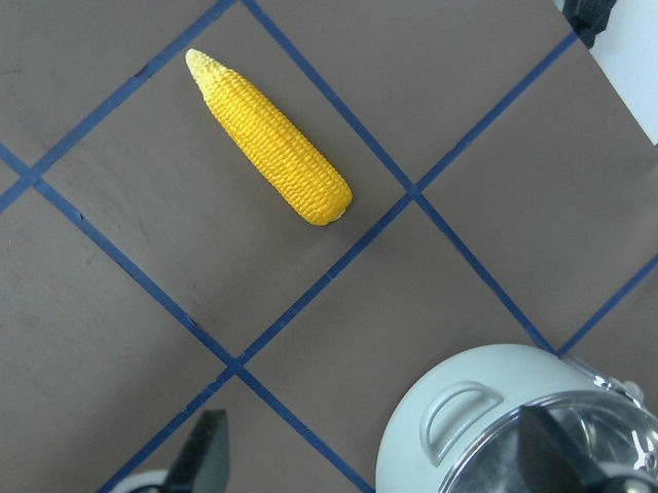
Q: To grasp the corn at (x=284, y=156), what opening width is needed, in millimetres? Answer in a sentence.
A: The span of the corn at (x=284, y=156) from edge to edge is 45 mm.
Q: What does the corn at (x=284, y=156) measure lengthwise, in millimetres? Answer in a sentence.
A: Tip to tip, the corn at (x=284, y=156) measures about 184 mm.
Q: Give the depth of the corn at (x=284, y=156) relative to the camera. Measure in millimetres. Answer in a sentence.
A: The z-distance from the camera to the corn at (x=284, y=156) is 391 mm.
